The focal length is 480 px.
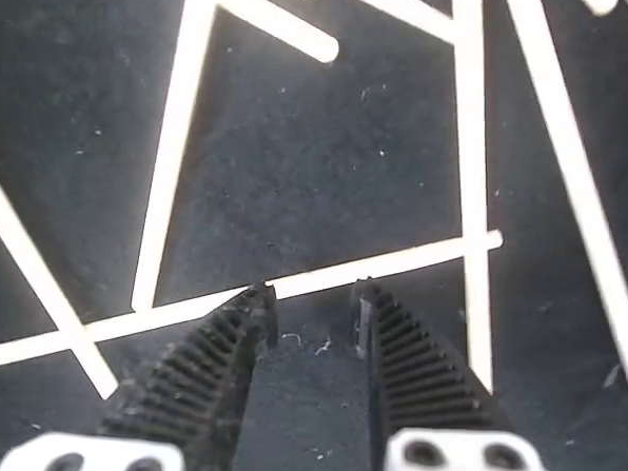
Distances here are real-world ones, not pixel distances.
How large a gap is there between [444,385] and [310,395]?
75 mm

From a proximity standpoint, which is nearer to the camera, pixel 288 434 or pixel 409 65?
pixel 409 65

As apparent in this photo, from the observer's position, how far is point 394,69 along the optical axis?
0.115 meters

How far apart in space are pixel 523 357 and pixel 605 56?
0.090 m

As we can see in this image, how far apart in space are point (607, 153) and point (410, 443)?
0.304ft

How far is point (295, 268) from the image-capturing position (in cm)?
13.9

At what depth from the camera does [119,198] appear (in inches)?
5.10

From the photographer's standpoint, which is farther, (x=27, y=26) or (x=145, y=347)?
(x=145, y=347)

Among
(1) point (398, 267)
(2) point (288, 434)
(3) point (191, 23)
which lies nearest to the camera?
(3) point (191, 23)

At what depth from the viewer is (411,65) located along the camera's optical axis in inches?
4.51

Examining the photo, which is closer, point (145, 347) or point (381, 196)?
point (381, 196)

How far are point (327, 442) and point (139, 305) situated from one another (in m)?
0.081

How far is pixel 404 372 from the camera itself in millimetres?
98

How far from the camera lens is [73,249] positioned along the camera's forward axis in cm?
13.7

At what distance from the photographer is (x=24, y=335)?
15.0 centimetres

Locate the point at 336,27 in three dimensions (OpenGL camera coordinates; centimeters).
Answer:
(0.5, 4.8, -11.1)

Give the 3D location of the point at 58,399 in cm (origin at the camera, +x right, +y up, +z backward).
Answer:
(-8.6, -5.6, -16.2)

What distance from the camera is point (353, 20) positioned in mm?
110

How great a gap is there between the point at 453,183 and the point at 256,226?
54mm

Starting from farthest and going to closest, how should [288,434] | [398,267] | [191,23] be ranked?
[288,434]
[398,267]
[191,23]

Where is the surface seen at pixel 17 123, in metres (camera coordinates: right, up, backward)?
(-0.075, 0.028, -0.121)

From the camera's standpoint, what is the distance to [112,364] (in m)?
0.155
